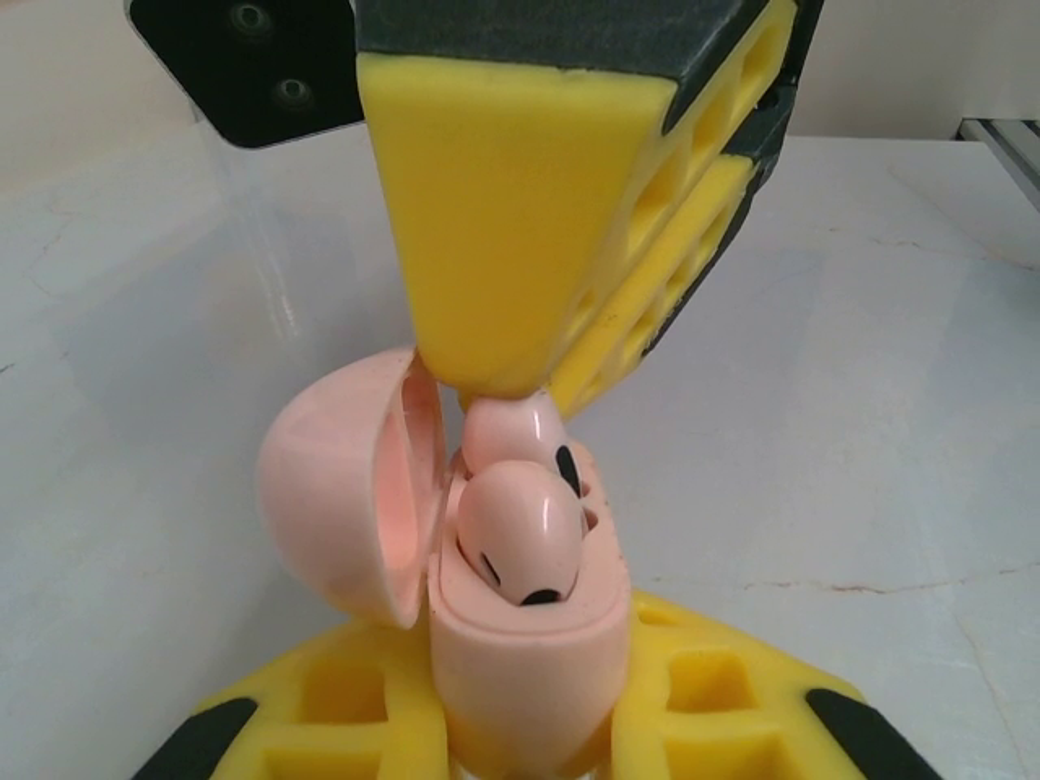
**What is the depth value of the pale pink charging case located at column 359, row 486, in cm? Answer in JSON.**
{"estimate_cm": 6.1}

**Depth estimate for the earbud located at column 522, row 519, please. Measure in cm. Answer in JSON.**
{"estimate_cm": 6.4}

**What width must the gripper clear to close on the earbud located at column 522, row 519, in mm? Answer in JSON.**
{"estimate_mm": 14}

